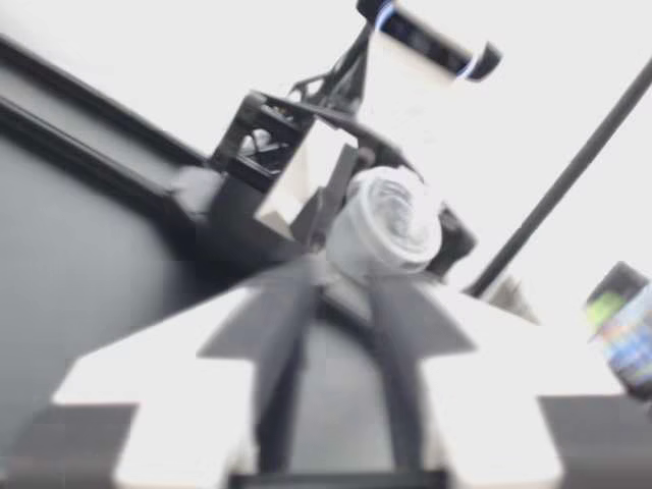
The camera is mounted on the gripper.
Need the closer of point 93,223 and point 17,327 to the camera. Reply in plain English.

The closer one is point 17,327.

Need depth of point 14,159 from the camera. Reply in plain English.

Looks like 57.2 centimeters.

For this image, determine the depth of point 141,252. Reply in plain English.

Estimated at 56.8 centimeters.

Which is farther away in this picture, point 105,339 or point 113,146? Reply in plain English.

Point 113,146.

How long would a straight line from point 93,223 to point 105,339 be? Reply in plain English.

Looks like 14.7 centimeters.

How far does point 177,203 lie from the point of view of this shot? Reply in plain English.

59.9 centimeters.

